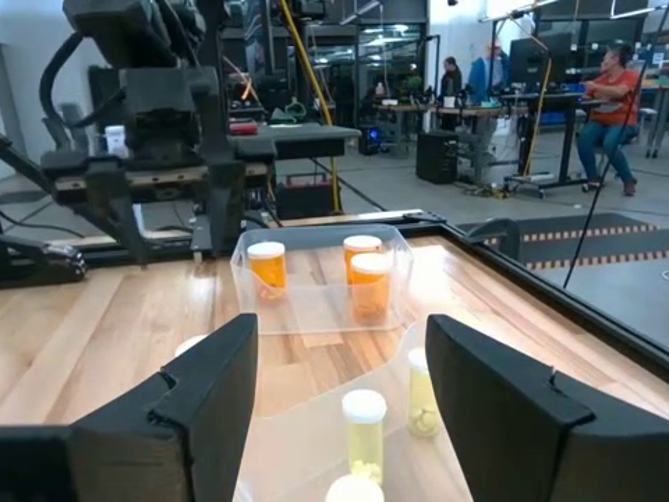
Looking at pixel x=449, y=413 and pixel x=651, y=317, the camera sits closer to pixel x=449, y=413.
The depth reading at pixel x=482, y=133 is 4.91 m.
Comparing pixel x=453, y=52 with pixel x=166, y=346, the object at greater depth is pixel x=453, y=52.
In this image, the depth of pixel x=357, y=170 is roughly 5.45 m.
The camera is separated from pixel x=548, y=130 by 5.39 m.
